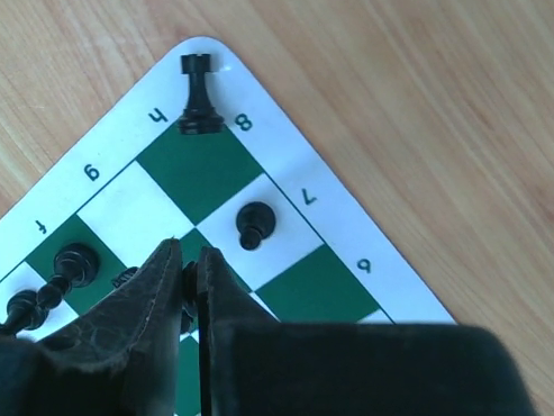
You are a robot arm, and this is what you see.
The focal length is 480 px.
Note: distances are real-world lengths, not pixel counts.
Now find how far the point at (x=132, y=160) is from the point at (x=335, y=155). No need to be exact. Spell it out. eight centimetres
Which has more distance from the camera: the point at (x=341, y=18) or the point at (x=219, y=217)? the point at (x=219, y=217)
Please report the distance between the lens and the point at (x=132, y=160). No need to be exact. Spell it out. nineteen centimetres
